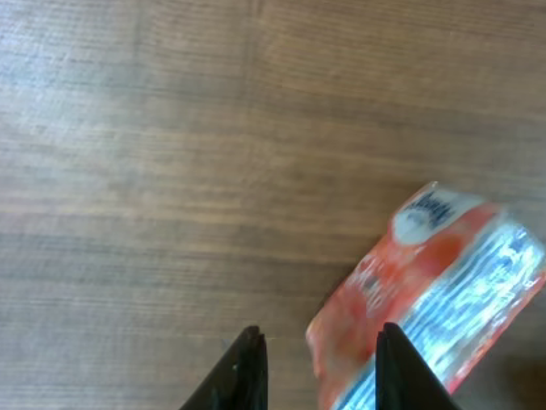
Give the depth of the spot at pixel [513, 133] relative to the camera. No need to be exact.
The distance from the camera to the spot at pixel [513, 133] comes out to 15 cm.
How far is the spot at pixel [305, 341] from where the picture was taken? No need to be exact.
Measured from the camera, the spot at pixel [305, 341] is 16 cm away.
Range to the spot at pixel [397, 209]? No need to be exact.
The distance between the lens and the spot at pixel [397, 209] is 16 cm.
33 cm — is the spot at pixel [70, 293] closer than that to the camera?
yes
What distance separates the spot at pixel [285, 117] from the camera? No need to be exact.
Seen from the camera, the spot at pixel [285, 117] lies at a depth of 15 cm.
